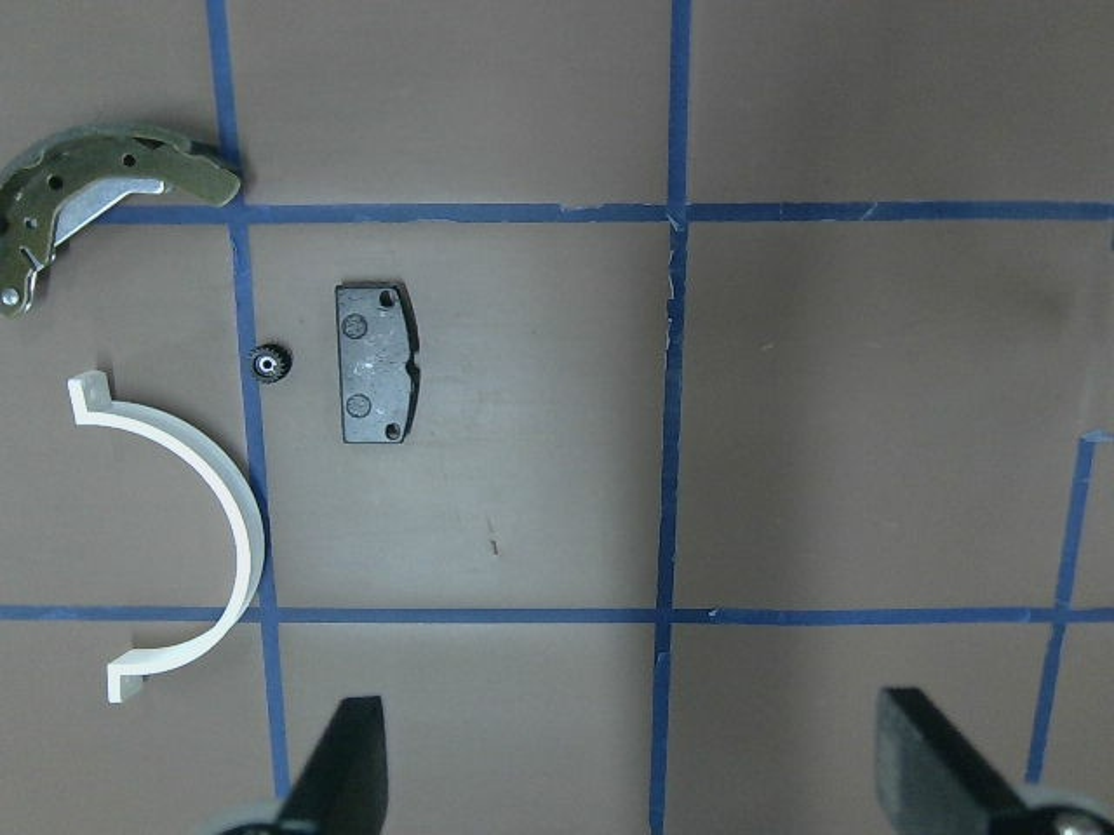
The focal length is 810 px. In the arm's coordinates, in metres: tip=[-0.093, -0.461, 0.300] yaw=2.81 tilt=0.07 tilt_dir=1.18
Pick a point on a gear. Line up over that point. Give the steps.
Gear: pixel (272, 360)
Where the gripper would land: (588, 419)
Offset right in the picture: about -0.176 m
Offset up in the picture: about 0.040 m
Picture right, in the arm's axes = (cos(yaw), sin(yaw)) = (cos(2.81), sin(2.81)) = (-0.946, 0.326)
Picture up, in the arm's axes = (-sin(yaw), cos(yaw)) = (-0.326, -0.946)
Move = offset right * picture right + offset up * picture up = -0.176 * (-0.946, 0.326) + 0.040 * (-0.326, -0.946) = (0.153, -0.095) m
Target = tip + move = (-0.093, -0.461) + (0.153, -0.095) = (0.060, -0.556) m
Length of the move = sqrt(0.153^2 + (-0.095)^2) = 0.180 m
Lined up before the move (within 0.02 m)? 0.180 >= 0.02, so no
